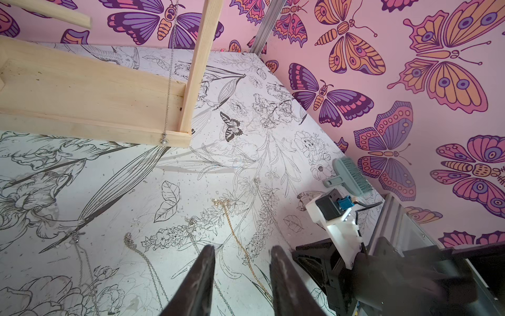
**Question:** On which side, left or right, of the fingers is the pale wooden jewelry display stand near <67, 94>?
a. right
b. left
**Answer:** b.

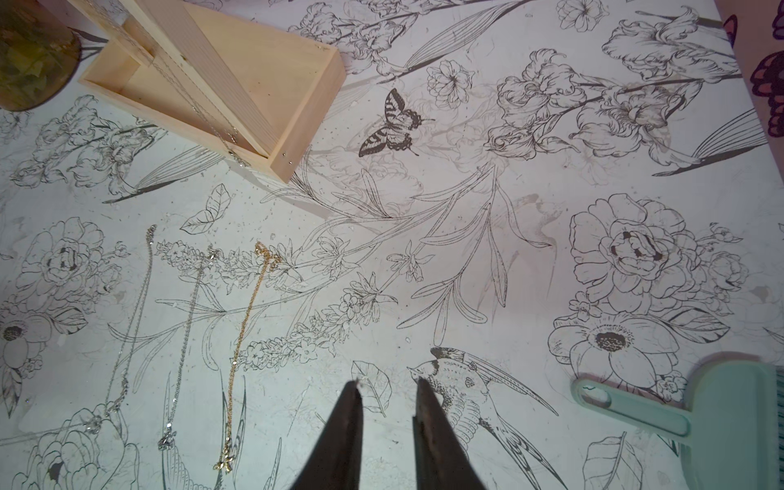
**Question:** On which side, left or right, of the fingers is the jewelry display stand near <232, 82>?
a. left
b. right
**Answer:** a.

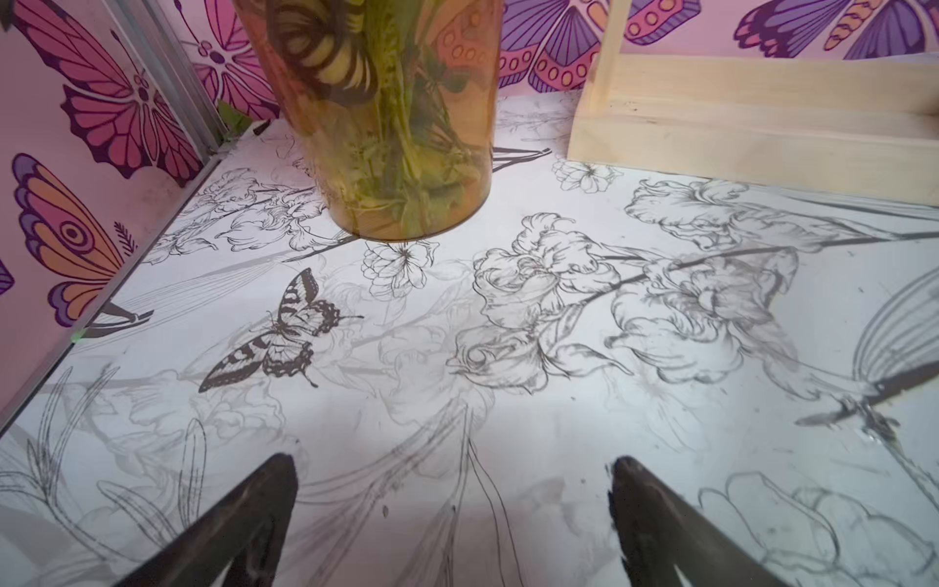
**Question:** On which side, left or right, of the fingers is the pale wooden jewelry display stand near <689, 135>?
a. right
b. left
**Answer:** a.

